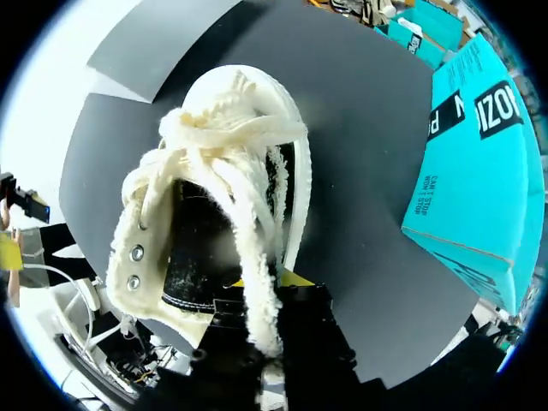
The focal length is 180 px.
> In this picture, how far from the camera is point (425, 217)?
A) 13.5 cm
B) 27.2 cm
A
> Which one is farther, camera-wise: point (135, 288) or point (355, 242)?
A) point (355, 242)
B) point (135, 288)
A
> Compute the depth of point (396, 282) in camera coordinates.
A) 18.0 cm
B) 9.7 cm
A
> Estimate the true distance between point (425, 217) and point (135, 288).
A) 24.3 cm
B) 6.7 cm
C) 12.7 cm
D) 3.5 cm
A
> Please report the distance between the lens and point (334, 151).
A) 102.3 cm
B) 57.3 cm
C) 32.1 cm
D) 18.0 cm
D
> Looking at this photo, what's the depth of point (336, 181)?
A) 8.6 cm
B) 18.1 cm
B
